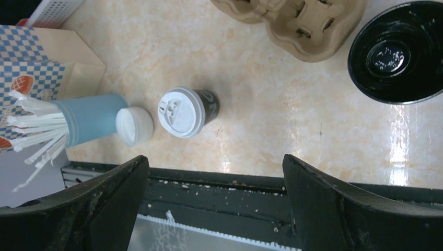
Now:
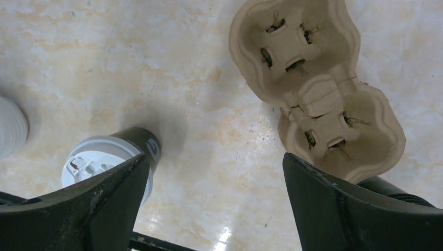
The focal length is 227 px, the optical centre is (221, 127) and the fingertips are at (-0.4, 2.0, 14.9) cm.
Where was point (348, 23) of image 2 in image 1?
out of view
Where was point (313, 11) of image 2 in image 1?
out of view
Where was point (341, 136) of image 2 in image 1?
[328, 16]
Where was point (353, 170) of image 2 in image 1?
[334, 30]
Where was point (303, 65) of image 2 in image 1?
out of view
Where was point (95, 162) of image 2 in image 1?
[169, 101]
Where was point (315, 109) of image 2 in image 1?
[274, 3]
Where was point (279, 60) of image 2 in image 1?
out of view
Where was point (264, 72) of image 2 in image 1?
[236, 4]
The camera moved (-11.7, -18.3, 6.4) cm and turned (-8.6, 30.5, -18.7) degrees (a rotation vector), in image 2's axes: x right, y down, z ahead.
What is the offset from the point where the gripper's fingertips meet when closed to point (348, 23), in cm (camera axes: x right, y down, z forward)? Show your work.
In image 1: out of view, so can't triangulate
Estimated depth ≈ 19.5 cm
Right of the camera ≈ 11.1 cm
Down from the camera ≈ -9.0 cm
From the fingertips = (right, down, depth) − fingertips = (11.1, -9.0, 19.5) − (-0.4, 2.0, 14.9) = (11.5, -11.0, 4.6) cm
Is that point where the fingertips would close? no
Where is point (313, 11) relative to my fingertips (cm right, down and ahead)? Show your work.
In image 1: out of view, so can't triangulate
Estimated depth ≈ 20.8 cm
Right of the camera = (x − centre x) × depth / focal length = (313 − 221) × 20.8 / 227 = 8.4 cm
Down from the camera = (y − centre y) × depth / focal length = (11 − 127) × 20.8 / 227 = -10.6 cm
From the fingertips = (right, down, depth) − fingertips = (8.4, -10.6, 20.8) − (-0.4, 2.0, 14.9) = (8.8, -12.6, 5.9) cm
Is that point where the fingertips would close? no
